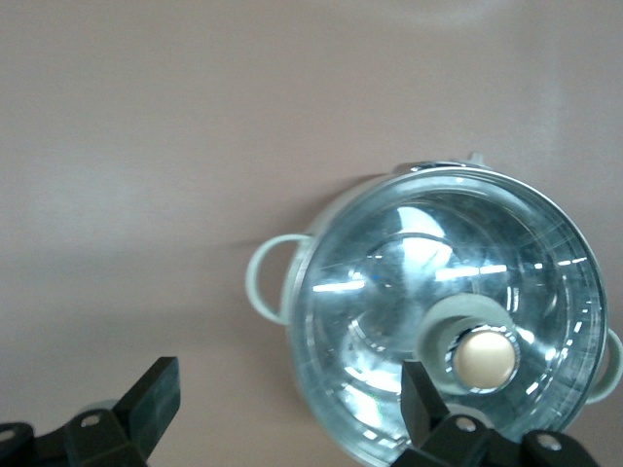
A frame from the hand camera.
Operator: What offset, measured in the gripper's frame, separates the fingertips from the pot at (444, 265), in inches? No need to be exact.
Robot: 5 inches to the right, 1 inch up, 8 inches forward
